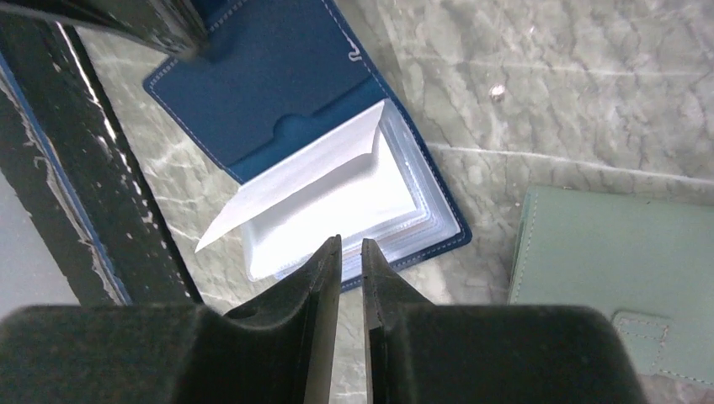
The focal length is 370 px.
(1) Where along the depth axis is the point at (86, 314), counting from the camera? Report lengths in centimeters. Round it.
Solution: Close to 3 centimeters.
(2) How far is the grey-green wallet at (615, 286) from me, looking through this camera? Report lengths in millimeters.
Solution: I'd estimate 153 millimeters.
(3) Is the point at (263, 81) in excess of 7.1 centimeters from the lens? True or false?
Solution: True
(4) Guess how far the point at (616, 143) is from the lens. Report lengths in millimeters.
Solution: 161 millimeters.
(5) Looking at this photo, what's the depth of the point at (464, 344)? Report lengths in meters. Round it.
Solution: The depth is 0.03 meters.
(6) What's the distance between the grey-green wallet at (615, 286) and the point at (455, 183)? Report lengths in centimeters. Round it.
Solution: Roughly 8 centimeters.
